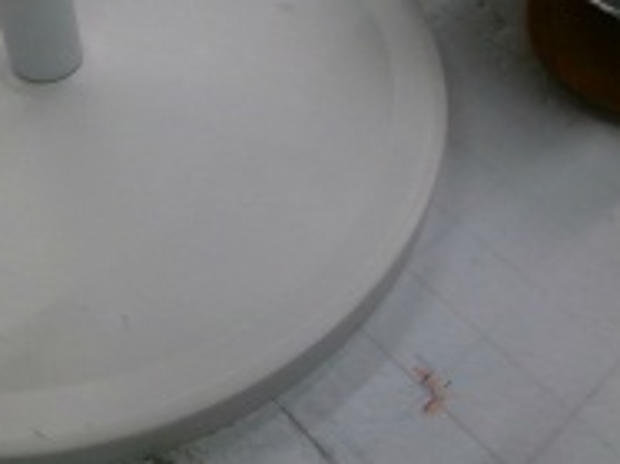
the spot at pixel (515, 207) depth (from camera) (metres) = 0.186
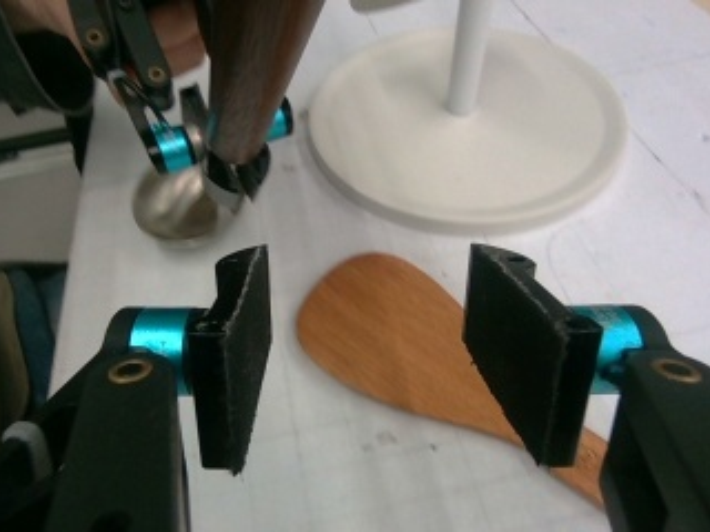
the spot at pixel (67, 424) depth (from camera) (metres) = 0.066
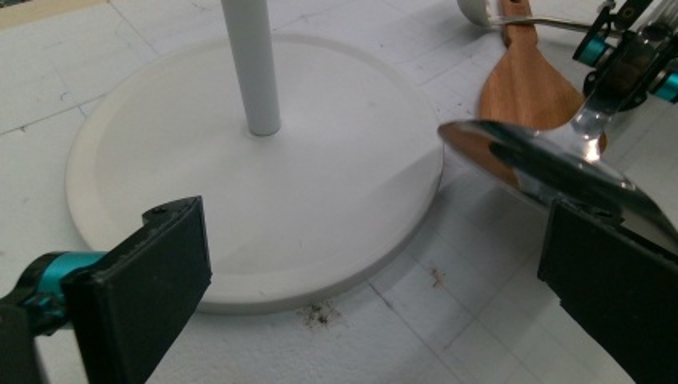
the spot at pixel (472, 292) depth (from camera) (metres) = 0.160
